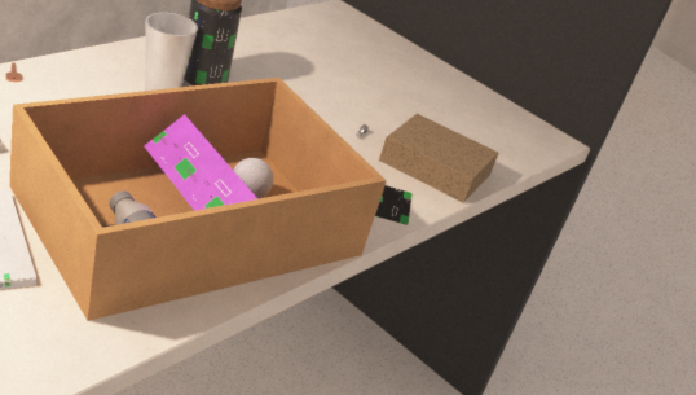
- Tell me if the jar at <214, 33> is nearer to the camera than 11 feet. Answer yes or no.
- yes
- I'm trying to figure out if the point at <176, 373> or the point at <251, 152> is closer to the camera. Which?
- the point at <251, 152>
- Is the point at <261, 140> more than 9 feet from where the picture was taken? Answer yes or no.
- no
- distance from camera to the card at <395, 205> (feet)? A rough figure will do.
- 4 feet
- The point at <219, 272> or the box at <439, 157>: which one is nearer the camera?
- the point at <219, 272>
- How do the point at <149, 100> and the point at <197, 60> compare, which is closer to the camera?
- the point at <149, 100>
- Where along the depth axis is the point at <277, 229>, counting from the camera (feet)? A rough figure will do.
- 4 feet
